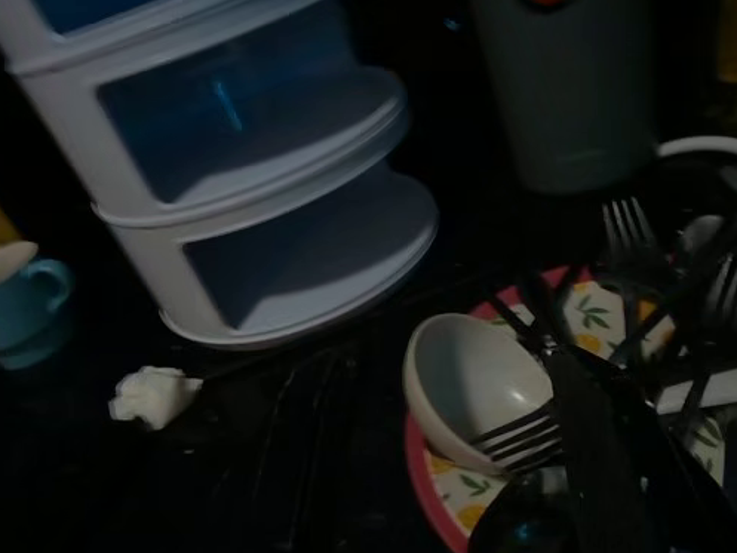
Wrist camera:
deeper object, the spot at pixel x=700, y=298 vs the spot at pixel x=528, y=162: The spot at pixel x=528, y=162.
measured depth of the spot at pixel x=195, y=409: 38.8 centimeters.
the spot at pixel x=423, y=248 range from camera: 44.2 centimeters.
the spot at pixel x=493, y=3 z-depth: 40.8 centimeters.
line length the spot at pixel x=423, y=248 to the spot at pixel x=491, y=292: 7.3 centimeters.
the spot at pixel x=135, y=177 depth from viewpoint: 37.0 centimeters.
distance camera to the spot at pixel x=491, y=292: 38.8 centimeters.
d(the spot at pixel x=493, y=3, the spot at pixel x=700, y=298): 24.2 centimeters.
